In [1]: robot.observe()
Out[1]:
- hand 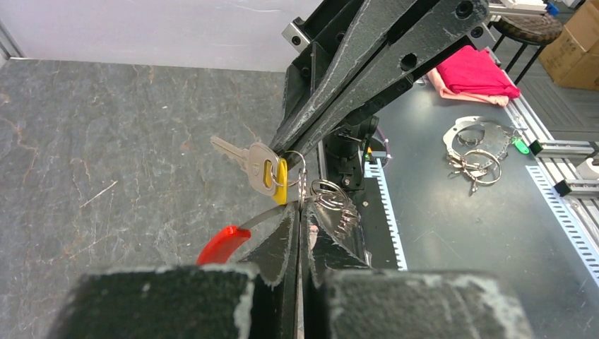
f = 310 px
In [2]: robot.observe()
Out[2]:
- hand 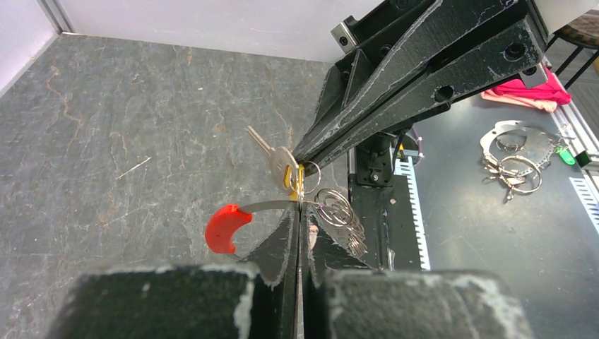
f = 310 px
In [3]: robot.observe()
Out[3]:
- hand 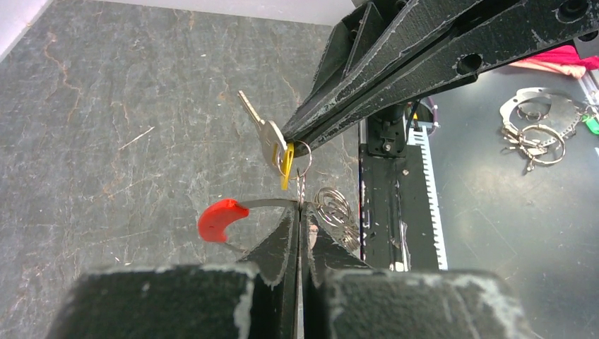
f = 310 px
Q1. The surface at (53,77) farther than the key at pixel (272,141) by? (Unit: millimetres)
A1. 442 mm.

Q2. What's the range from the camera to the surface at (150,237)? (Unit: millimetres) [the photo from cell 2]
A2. 476 mm.

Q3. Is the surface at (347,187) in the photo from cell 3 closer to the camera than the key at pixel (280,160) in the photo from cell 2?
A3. No.

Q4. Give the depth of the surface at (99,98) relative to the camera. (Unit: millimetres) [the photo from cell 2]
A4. 631 mm.

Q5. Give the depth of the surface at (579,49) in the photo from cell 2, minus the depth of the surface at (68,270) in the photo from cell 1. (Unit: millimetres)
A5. 918 mm.

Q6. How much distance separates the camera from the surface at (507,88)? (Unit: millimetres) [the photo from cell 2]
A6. 740 mm.

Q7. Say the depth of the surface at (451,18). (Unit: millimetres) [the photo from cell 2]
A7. 132 mm.

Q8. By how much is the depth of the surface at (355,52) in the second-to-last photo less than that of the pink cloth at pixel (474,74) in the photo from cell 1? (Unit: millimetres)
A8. 631 mm.

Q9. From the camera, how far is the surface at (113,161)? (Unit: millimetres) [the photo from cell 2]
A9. 547 mm.

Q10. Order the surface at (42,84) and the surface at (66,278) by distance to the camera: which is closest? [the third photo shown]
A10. The surface at (66,278).

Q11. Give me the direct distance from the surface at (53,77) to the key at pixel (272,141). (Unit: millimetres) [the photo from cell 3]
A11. 664 mm.

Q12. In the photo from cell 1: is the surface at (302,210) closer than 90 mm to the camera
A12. No.

